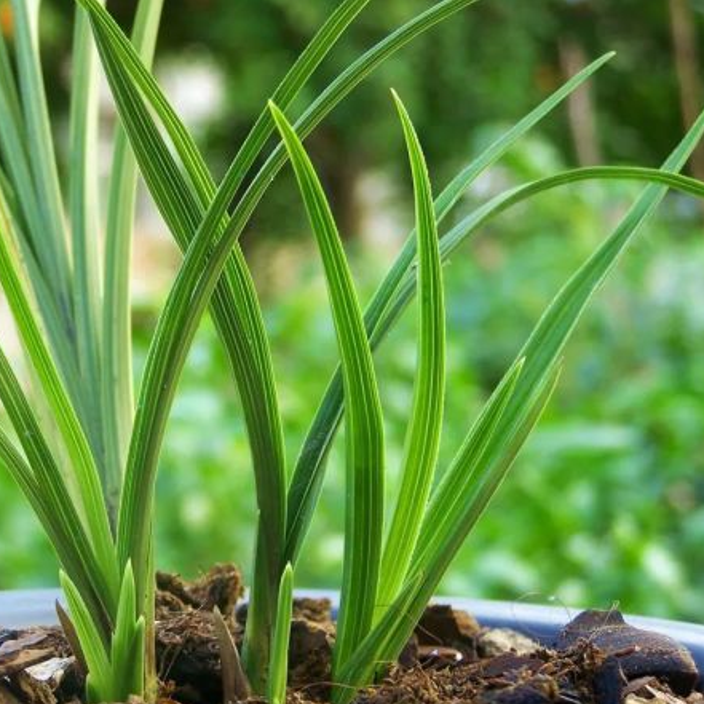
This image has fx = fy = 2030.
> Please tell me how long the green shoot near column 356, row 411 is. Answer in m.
Looks like 0.116 m.
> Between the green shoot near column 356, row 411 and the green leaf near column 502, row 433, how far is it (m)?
About 0.036 m apart.
